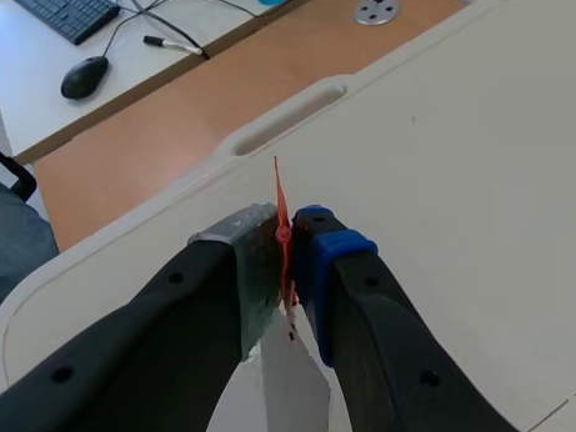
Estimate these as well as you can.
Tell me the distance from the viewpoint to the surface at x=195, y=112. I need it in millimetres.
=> 780 mm.
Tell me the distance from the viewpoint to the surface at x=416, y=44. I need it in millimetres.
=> 388 mm.
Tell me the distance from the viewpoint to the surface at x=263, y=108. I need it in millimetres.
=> 742 mm.
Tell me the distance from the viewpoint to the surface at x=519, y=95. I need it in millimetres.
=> 331 mm.
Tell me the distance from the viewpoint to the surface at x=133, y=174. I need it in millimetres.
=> 739 mm.
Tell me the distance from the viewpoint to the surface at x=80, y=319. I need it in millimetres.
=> 333 mm.
